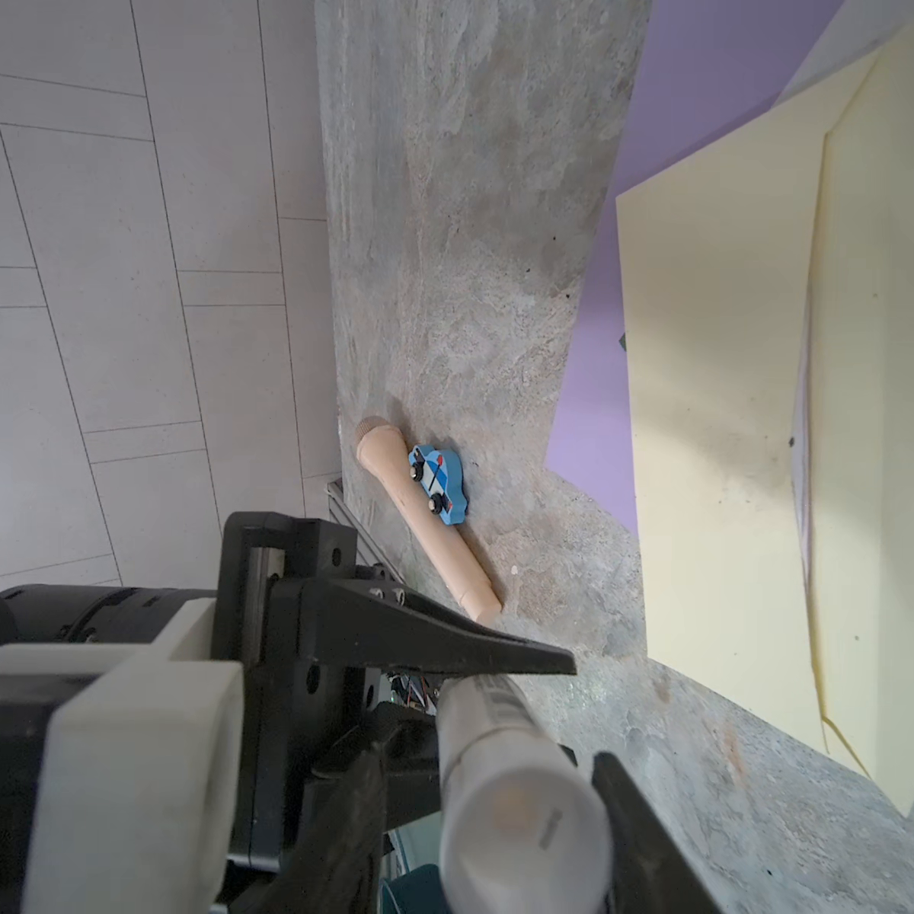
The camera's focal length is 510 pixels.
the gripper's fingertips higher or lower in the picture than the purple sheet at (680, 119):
Lower.
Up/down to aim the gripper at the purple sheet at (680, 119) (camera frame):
Up.
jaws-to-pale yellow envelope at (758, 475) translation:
0.113 m right, then 0.002 m up, then 0.119 m forward.
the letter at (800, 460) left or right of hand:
Right.
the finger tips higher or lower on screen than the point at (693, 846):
Higher.
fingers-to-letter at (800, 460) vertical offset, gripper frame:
0.014 m up.
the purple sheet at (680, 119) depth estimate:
0.210 m.
